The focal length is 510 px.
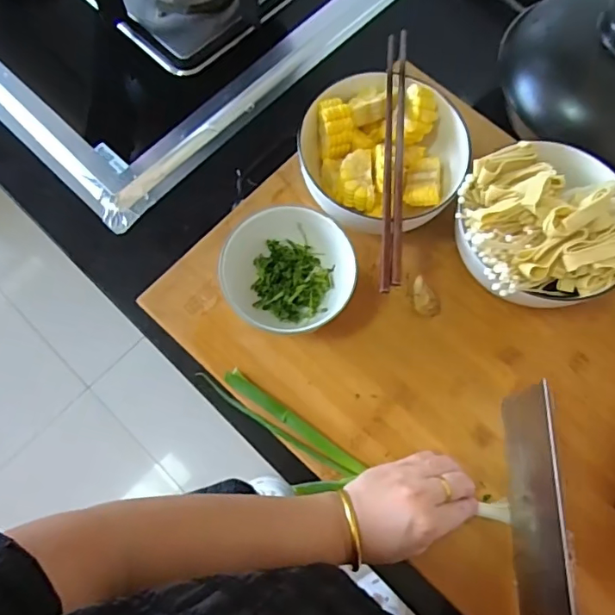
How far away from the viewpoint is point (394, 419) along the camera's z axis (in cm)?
45.3

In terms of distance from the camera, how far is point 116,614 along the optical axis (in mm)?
192

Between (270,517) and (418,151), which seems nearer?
(270,517)

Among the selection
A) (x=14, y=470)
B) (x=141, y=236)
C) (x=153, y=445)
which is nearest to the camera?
(x=141, y=236)

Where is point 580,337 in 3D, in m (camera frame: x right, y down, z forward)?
(0.253, 0.027, 0.473)

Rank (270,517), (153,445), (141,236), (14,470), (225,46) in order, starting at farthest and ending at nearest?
(153,445) > (14,470) > (225,46) > (141,236) > (270,517)

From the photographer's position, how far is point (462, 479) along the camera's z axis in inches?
15.27

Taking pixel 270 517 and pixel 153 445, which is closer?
pixel 270 517

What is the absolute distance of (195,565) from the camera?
11.77 inches

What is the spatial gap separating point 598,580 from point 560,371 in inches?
6.62

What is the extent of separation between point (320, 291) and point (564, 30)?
324mm

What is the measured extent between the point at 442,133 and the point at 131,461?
3.760ft

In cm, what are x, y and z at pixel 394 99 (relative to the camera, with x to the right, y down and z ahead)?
(7.8, -18.5, 45.4)

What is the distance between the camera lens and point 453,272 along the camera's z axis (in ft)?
1.612

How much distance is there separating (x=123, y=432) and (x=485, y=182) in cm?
113.7

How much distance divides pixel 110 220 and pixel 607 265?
0.456 meters

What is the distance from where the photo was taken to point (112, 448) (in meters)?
1.270

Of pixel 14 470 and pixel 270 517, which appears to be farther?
pixel 14 470

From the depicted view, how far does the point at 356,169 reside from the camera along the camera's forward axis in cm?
45.1

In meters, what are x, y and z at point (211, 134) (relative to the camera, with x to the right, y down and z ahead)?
(-0.104, -0.187, 0.555)

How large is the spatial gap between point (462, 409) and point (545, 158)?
0.751 feet

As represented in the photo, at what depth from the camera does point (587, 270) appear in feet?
1.316

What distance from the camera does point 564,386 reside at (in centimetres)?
45.6
